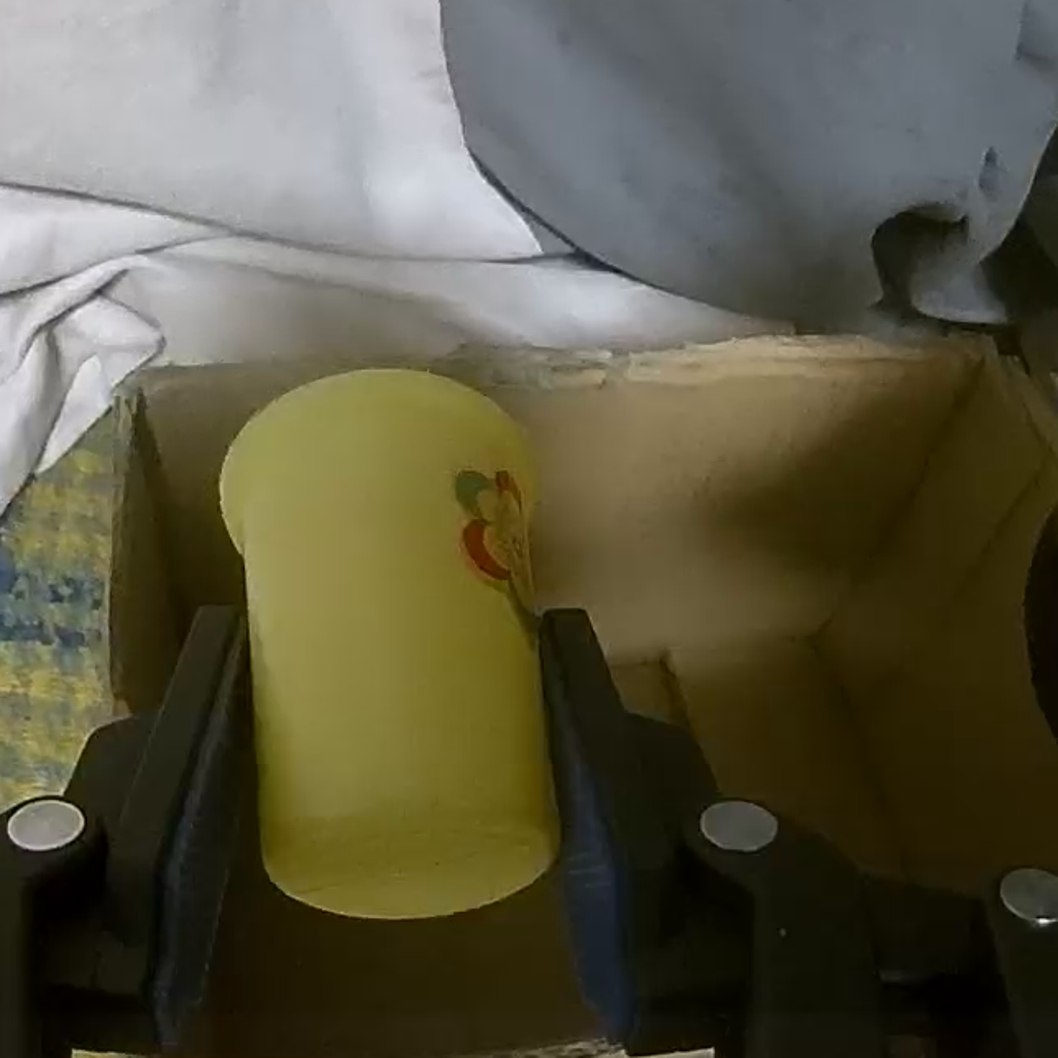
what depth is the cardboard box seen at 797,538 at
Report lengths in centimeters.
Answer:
approx. 28.8 cm
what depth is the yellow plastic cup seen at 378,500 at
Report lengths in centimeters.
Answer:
approx. 11.0 cm
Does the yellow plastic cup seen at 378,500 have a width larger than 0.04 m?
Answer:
no
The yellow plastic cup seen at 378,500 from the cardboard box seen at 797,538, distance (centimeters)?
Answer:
approx. 22.1 cm
